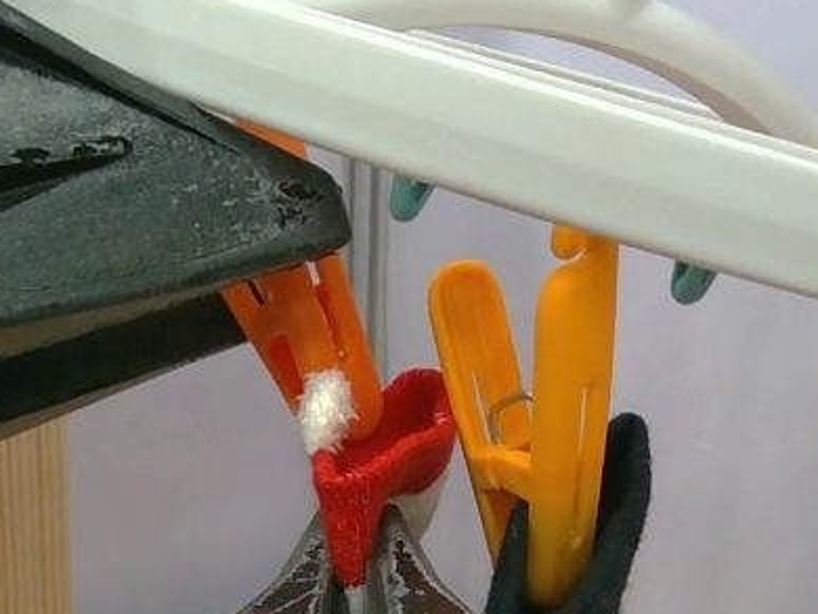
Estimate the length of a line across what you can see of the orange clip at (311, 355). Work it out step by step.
True size ≈ 1.7 cm
Edges: (268, 369), (366, 339)
Size in the image = √((366 − 268)² + (369 − 339)²) = 102 px
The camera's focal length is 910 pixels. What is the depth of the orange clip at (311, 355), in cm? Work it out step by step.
Depth = focal length × true size ÷ size in the image = 910 × 1.7 ÷ 102 = 15.2 cm
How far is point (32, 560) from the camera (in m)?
0.515
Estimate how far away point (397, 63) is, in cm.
12.5
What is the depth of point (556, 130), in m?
0.122
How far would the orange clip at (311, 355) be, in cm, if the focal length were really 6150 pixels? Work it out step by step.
Depth = focal length × true size ÷ size in the image = 6150 × 1.7 ÷ 102 = 102.5 cm
